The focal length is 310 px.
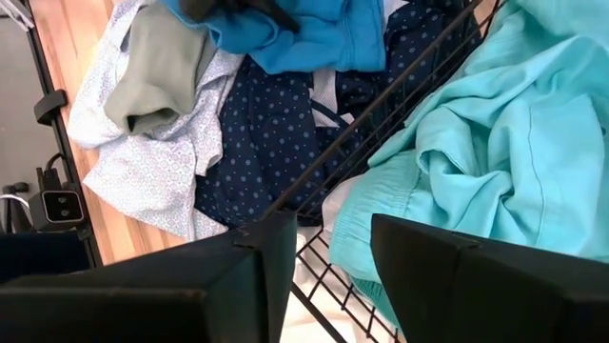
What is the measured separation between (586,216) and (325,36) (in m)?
0.233

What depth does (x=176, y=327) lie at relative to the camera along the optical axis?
3.6 cm

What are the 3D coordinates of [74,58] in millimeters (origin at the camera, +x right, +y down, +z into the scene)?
(-349, -173, 459)

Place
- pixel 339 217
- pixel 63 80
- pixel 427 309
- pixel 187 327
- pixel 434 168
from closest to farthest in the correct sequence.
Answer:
pixel 187 327 < pixel 427 309 < pixel 434 168 < pixel 339 217 < pixel 63 80

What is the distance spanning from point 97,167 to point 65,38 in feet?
0.833

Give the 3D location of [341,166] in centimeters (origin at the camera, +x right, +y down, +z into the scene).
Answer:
(3.2, -0.6, 28.0)

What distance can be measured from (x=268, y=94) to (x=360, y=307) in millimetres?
221

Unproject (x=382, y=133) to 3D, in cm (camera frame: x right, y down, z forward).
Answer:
(7.2, -3.7, 29.0)

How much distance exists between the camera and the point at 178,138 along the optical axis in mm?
303

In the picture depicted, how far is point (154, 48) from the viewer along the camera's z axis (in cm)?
30.6

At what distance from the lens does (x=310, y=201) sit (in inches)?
11.23

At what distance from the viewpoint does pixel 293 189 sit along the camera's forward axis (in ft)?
0.663

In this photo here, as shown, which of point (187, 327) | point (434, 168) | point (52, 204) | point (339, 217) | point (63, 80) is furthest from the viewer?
point (63, 80)

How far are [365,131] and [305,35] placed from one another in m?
0.105

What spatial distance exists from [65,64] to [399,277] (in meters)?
0.578

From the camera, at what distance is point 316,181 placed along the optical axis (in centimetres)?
28.2

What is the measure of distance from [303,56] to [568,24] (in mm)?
191

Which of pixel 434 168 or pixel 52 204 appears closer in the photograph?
pixel 434 168

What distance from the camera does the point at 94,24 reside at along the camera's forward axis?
1.494 feet

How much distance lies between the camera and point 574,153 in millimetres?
177

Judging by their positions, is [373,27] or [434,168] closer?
[434,168]

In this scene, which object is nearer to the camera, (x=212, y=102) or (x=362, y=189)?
(x=362, y=189)

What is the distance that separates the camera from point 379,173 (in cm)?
24.6
